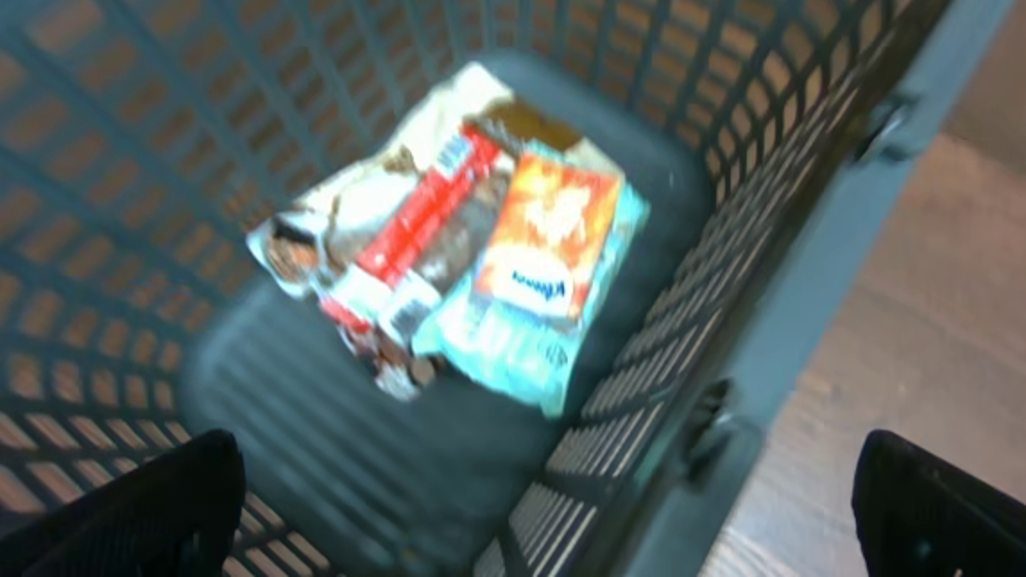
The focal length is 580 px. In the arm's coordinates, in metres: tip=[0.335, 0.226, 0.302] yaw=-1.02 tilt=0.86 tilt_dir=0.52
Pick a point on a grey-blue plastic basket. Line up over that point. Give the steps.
Grey-blue plastic basket: pixel (201, 63)
Spot straight below the gripper: (517, 491)
Error right in the picture ≈ -0.160 m
Error up in the picture ≈ 0.187 m
Picture right, in the arm's axes = (cos(yaw), sin(yaw)) = (cos(-1.02), sin(-1.02)) = (0.523, -0.852)
Picture up, in the arm's axes = (-sin(yaw), cos(yaw)) = (0.852, 0.523)
Move = error right · picture right + error up · picture up = -0.160 · (0.523, -0.852) + 0.187 · (0.852, 0.523) = (0.076, 0.234) m
Target = tip + move = (0.335, 0.226) + (0.076, 0.234) = (0.411, 0.460) m
Distance to move = √(0.076² + 0.234²) = 0.246 m
Already lined up (within 0.02 m)? 0.246 ≥ 0.02, so no
